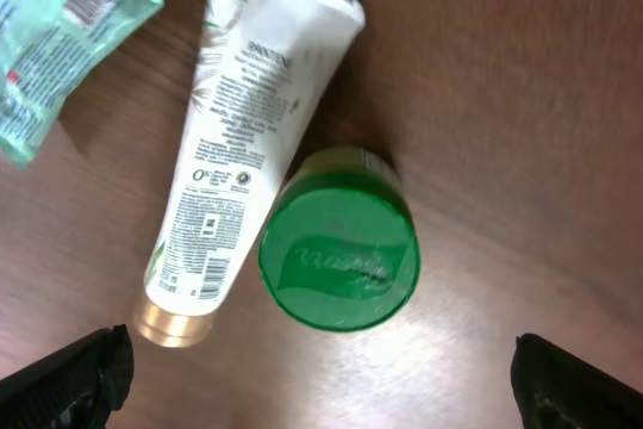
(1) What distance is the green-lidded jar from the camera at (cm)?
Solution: About 15.5 centimeters.
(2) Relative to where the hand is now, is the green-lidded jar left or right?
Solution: That's right.
